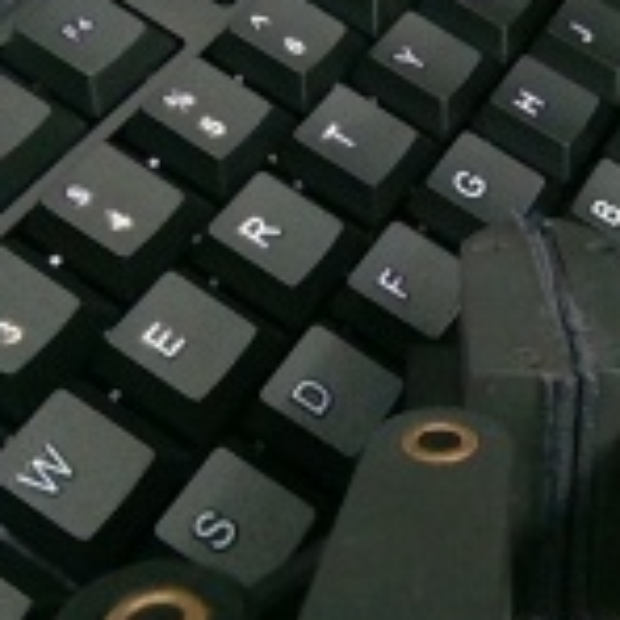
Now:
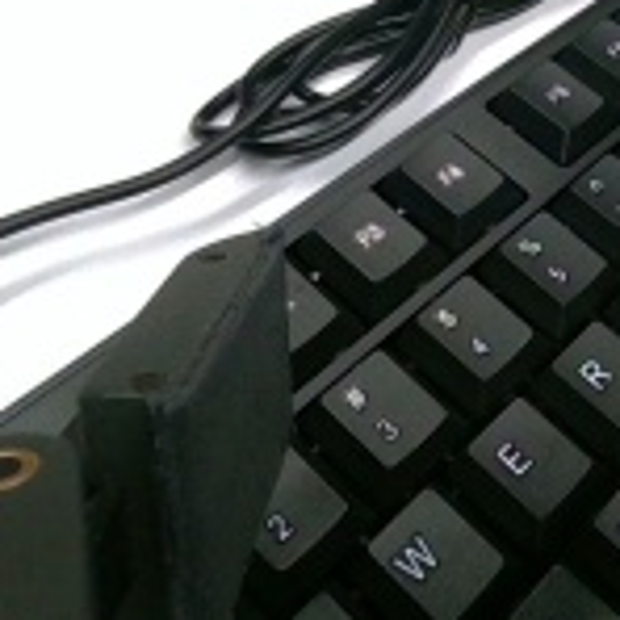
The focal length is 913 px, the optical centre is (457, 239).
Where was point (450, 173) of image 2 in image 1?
[79, 29]
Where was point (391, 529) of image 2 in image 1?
[15, 443]
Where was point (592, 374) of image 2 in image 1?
[255, 232]
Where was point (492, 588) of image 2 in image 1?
[141, 487]
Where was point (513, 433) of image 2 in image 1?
[162, 311]
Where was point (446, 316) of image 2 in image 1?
[77, 192]
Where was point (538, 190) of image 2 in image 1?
[194, 35]
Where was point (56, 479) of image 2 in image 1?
on the gripper
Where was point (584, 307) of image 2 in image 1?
[247, 159]
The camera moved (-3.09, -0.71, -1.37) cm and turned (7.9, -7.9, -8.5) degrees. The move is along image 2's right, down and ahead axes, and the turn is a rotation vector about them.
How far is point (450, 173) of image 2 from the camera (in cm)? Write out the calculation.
Match in image 1: (79, 29)
Lens distortion: small
Corrected for the turn = (79, 29) rotated by (-7.9, 7.9, 8.5) degrees = (250, 123)
Disparity in x = 250 - 450 = -200 px
Pixels from centre = 250 - 457 = -207 px
Depth = (focal length * move right - pixels from centre * move ahead) / disparity = (913 * (-3.09) - (-207) * (-1.37)) / (-200) = (-2821.17 - 283.59) / (-200) = -3104.76 / (-200) = 15.5 cm
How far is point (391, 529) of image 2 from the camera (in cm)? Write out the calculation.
Match in image 1: (15, 443)
Lens distortion: small
Corrected for the turn = (15, 443) rotated by (-7.9, 7.9, 8.5) degrees = (116, 506)
Disparity in x = 116 - 391 = -275 px
Pixels from centre = 116 - 457 = -341 px
Depth = (focal length * move right - pixels from centre * move ahead) / disparity = (913 * (-3.09) - (-341) * (-1.37)) / (-275) = (-2821.17 - 467.17) / (-275) = -3288.34 / (-275) = 12.0 cm
